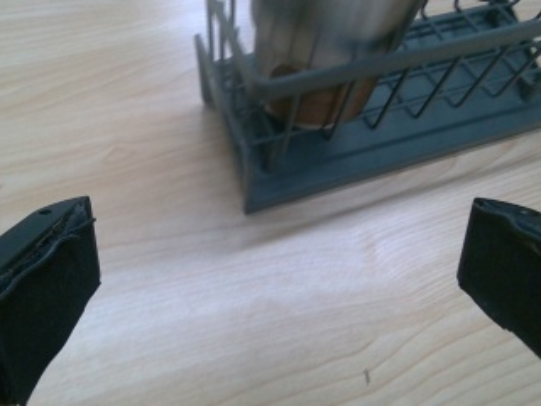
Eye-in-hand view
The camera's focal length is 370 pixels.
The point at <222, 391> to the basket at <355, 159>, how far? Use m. 0.150m
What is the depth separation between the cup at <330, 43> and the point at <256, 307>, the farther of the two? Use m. 0.049m
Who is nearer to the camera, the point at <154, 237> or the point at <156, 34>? the point at <154, 237>
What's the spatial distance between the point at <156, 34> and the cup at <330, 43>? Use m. 0.194m
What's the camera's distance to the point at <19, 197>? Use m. 0.212m
